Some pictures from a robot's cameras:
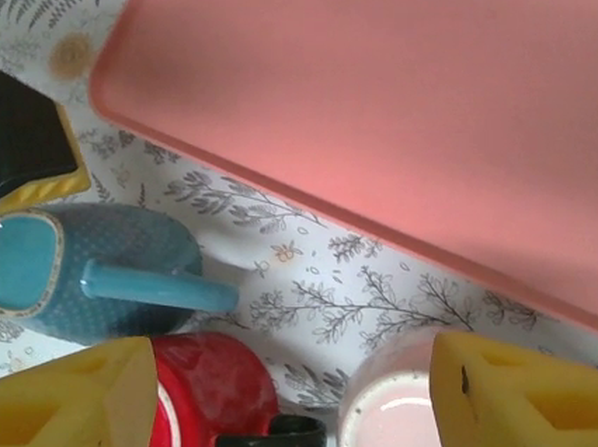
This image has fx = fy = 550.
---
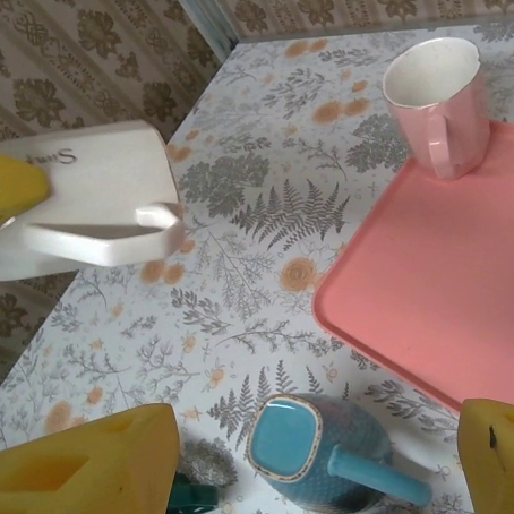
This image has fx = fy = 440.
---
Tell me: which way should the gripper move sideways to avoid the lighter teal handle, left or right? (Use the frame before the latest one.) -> right
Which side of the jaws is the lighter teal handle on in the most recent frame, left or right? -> right
